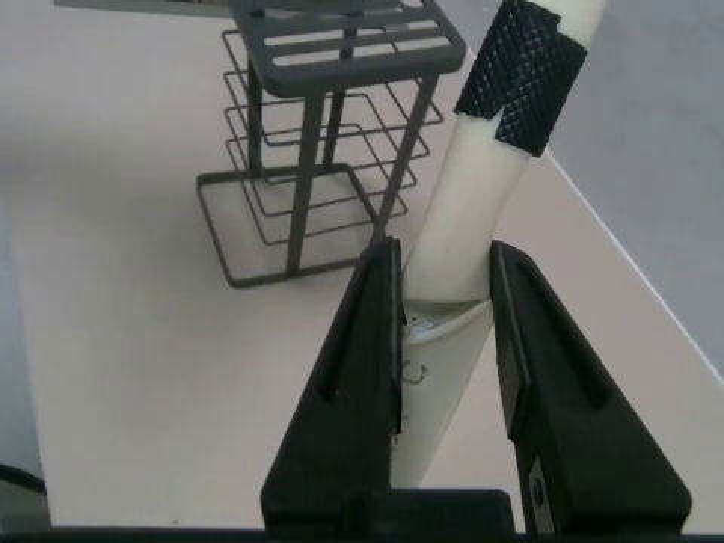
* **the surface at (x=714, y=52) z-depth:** 45.2 cm.
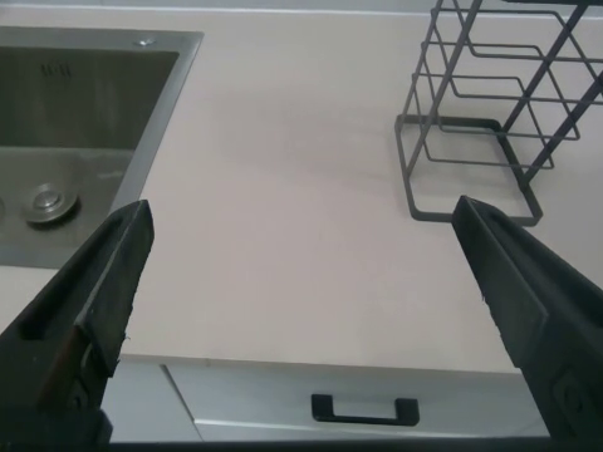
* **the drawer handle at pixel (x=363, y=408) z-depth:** 42.2 cm.
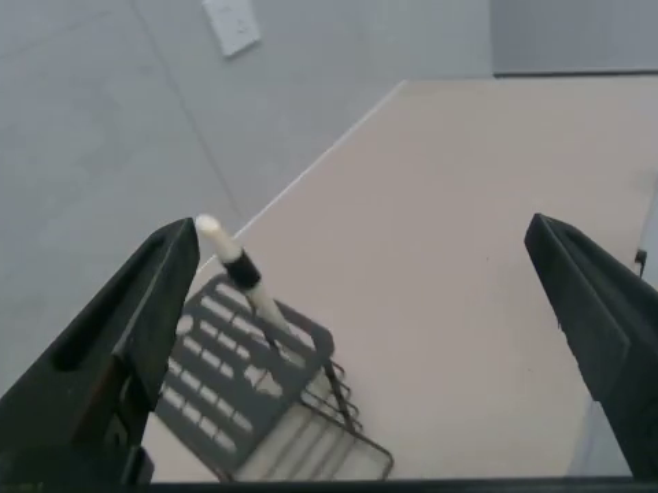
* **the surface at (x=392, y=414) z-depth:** 47.4 cm.
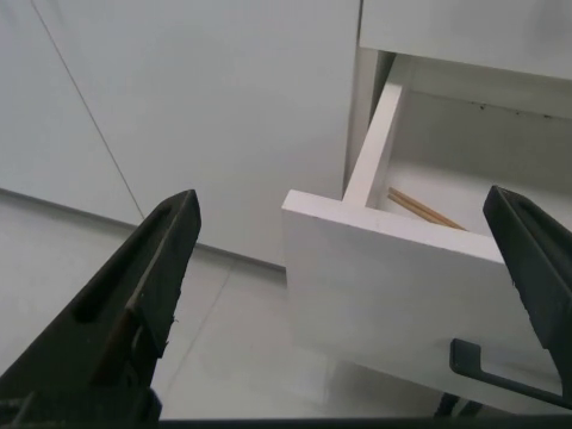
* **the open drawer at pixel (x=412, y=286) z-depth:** 25.2 cm.
